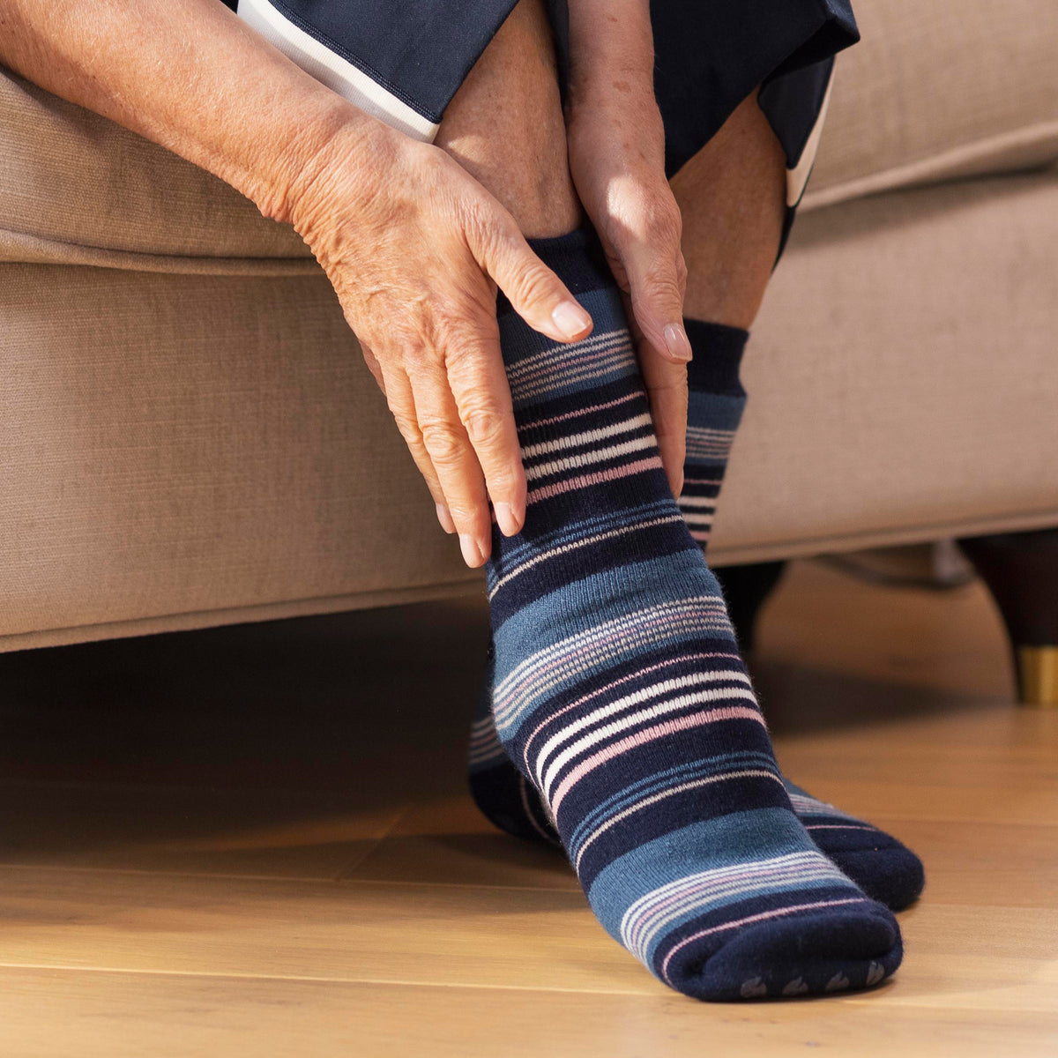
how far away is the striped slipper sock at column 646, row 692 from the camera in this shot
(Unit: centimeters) 86.0 cm
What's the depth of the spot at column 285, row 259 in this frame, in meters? 1.020 m
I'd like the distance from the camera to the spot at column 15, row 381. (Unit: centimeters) 95.0 cm
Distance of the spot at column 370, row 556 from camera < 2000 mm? Yes
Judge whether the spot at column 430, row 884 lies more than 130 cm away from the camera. No
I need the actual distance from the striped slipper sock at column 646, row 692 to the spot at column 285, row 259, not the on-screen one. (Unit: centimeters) 31.7 cm
